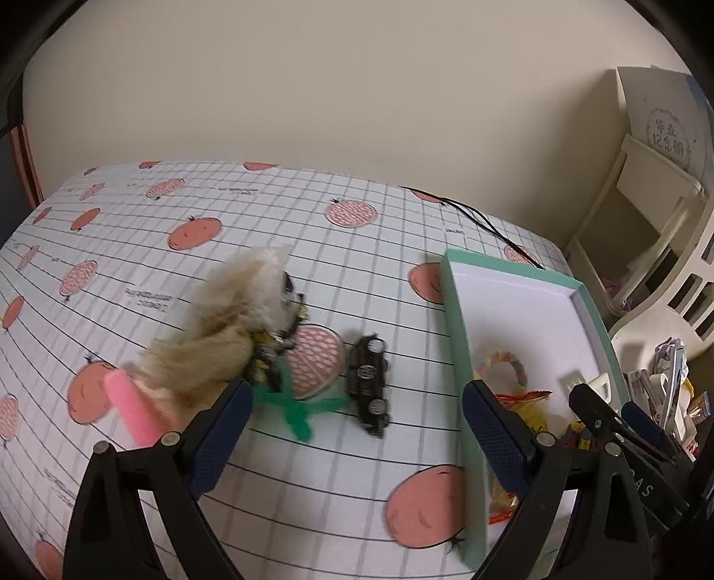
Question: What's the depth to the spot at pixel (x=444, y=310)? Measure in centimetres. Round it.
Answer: Close to 26 cm.

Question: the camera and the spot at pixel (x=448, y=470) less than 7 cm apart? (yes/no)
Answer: no

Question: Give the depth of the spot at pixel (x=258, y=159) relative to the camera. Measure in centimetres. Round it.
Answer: Somewhere near 46 cm.

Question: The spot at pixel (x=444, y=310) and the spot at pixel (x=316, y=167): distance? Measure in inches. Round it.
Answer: They're about 15 in apart.

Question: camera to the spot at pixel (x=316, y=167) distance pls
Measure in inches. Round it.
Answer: Its depth is about 18 in.

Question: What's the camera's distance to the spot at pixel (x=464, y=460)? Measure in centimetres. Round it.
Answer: About 17 cm.

